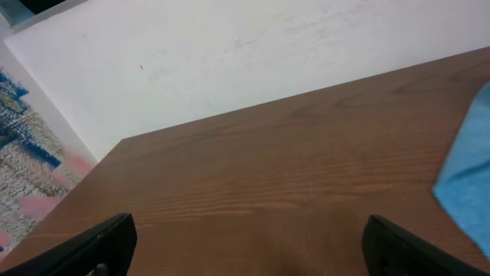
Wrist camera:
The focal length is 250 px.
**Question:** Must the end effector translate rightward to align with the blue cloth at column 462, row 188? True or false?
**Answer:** True

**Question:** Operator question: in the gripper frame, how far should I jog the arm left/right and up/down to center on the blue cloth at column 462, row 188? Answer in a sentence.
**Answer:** In the tool frame, pointing the fingers straight at the blue cloth at column 462, row 188 calls for a shift of 22.7 cm right and 8.9 cm down.

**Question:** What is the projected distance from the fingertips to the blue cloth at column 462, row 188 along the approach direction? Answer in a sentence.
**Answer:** The fingertips would draw even with the blue cloth at column 462, row 188 after a forward move of 13.9 cm.

